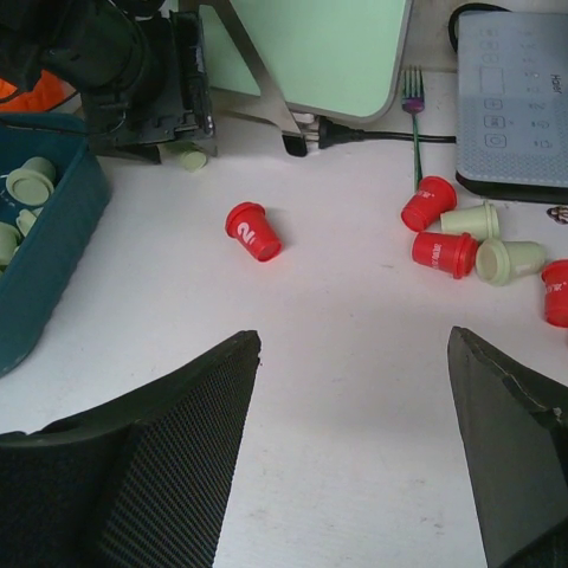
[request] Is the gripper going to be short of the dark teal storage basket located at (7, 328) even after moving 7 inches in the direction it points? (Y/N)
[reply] N.
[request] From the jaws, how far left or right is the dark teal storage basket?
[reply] Left: 8.9 inches.
